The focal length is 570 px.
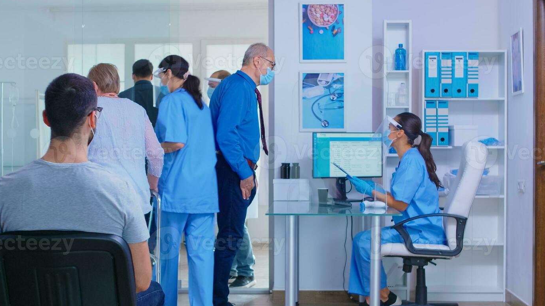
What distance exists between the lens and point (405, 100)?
424 centimetres

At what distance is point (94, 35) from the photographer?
4.33 m

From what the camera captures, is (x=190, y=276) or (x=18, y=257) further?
(x=190, y=276)

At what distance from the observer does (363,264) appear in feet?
12.0

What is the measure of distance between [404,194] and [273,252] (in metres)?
1.18

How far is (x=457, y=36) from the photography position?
4506 mm

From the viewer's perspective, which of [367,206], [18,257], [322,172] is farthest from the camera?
[322,172]

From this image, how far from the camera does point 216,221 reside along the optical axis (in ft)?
14.4

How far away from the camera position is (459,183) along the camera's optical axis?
355cm

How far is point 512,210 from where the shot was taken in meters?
4.11

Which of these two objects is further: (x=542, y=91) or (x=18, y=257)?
(x=542, y=91)

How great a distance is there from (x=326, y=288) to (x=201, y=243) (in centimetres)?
130

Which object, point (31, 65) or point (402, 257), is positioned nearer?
point (402, 257)

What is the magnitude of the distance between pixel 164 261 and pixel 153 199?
1.40ft

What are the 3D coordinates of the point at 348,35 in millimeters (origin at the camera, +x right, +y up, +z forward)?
(549, 854, 4155)

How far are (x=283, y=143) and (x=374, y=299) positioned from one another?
4.69ft

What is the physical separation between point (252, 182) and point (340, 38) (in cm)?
139

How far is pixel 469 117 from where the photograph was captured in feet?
14.5

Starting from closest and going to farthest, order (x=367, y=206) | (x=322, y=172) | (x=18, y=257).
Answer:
(x=18, y=257), (x=367, y=206), (x=322, y=172)

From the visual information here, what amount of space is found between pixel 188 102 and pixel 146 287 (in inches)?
65.5

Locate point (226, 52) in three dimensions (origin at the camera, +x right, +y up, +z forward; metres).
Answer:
(-0.35, 0.76, 4.33)

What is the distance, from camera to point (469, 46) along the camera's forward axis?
4.50m

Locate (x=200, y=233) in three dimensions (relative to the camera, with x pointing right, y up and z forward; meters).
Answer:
(-0.42, -0.47, 3.27)
